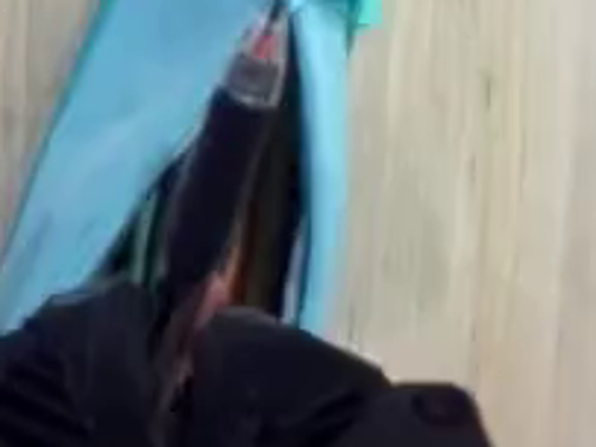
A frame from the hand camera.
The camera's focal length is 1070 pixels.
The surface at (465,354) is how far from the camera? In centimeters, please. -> It's roughly 38.6 cm from the lens.
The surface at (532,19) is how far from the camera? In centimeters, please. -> It's roughly 41.4 cm from the lens.
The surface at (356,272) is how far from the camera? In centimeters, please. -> It's roughly 37.5 cm from the lens.
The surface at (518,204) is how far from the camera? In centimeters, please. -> It's roughly 40.2 cm from the lens.
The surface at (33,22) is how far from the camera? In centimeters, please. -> It's roughly 34.4 cm from the lens.
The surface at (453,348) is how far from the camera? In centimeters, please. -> It's roughly 38.5 cm from the lens.
